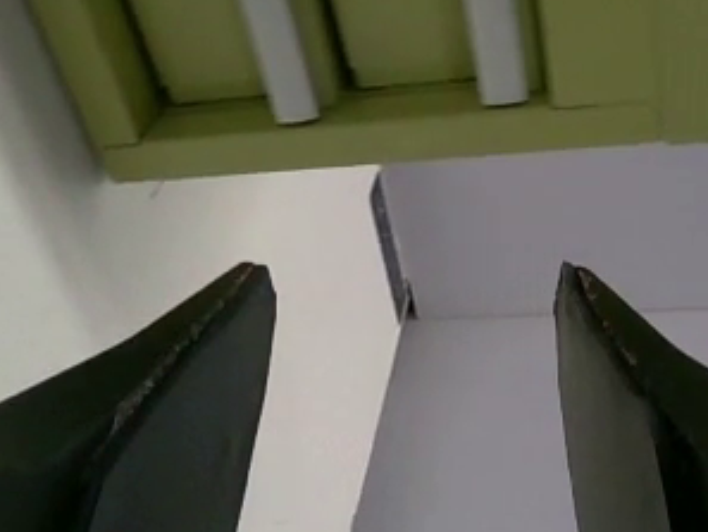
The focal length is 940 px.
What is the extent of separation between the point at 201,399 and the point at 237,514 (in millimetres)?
28

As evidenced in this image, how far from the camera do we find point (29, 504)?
7.0cm

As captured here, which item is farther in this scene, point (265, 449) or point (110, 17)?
point (265, 449)

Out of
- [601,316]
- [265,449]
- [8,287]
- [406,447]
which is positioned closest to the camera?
[601,316]

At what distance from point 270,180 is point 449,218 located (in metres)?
0.267

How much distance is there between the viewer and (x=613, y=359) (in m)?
0.102

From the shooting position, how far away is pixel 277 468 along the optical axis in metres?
0.436

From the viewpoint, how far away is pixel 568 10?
0.773 feet

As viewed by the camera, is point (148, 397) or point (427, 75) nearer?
point (148, 397)

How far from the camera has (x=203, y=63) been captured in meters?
0.288

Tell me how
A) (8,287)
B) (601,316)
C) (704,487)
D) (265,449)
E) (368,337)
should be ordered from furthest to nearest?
(368,337) > (265,449) > (8,287) > (601,316) > (704,487)

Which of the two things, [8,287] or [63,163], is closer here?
[8,287]

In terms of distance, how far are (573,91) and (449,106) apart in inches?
1.44

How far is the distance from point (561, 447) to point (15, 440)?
0.565m

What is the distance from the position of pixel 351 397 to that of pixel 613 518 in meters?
0.449

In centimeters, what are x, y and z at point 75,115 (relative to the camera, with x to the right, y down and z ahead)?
(-8.5, -4.6, 29.1)

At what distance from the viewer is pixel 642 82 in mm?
244

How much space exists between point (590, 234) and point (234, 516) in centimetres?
56.8

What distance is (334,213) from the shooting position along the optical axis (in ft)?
1.741

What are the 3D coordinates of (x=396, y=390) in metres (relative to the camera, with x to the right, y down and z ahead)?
(0.032, 0.089, 0.689)

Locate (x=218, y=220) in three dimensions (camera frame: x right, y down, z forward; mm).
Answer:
(-54, -19, 387)

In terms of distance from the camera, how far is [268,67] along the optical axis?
0.876 feet

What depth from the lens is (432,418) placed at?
2.157ft
